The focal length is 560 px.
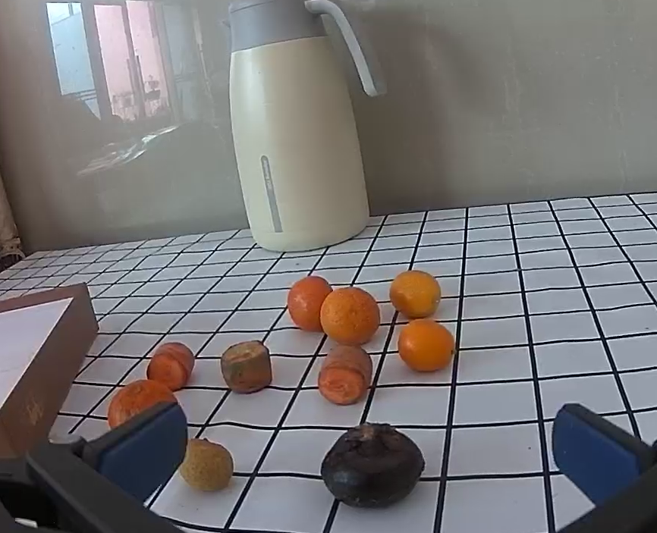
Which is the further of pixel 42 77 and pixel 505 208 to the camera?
pixel 42 77

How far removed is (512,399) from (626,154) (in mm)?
445

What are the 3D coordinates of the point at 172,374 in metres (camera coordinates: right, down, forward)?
(-0.104, 0.070, 0.361)

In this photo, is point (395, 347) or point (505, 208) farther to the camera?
point (505, 208)

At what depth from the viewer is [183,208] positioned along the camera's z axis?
0.773 metres

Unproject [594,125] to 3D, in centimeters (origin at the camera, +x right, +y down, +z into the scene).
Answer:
(30.8, -16.7, 59.7)

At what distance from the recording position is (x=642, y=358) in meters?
0.296

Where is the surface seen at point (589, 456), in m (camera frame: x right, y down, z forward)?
(0.053, 0.039, 0.103)

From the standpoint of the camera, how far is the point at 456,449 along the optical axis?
0.263 meters

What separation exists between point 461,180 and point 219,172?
31.5 cm

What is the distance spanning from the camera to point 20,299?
1.522 feet

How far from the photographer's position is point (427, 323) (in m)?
0.335

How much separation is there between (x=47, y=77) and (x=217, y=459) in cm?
73.7

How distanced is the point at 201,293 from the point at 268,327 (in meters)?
0.127

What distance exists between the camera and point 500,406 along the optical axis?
0.288 metres

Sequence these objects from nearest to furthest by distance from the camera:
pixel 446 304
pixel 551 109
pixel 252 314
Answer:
1. pixel 446 304
2. pixel 252 314
3. pixel 551 109

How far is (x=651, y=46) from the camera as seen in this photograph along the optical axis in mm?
545

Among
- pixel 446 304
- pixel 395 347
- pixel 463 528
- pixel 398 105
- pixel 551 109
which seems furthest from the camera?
pixel 398 105

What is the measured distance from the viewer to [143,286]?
0.580 metres

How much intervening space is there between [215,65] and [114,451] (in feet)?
2.210

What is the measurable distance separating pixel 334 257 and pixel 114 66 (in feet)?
1.464

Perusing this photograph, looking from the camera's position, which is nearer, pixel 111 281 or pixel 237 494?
pixel 237 494

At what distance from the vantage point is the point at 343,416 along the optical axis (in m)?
0.311
